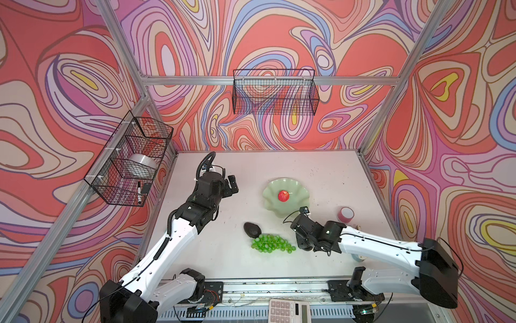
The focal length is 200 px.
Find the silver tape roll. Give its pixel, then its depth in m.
(148, 163), 0.748 m
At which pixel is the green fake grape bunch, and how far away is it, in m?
(265, 243), 0.837 m
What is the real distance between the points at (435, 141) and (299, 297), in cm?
78.5
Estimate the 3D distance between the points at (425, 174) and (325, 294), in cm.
62.3
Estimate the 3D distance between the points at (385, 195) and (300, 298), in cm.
71.3
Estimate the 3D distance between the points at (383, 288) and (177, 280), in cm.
61.2
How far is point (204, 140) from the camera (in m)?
1.210
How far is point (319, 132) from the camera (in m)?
1.193
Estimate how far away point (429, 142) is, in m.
0.780
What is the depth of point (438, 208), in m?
0.740
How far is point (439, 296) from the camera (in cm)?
42.2
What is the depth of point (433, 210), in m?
0.759
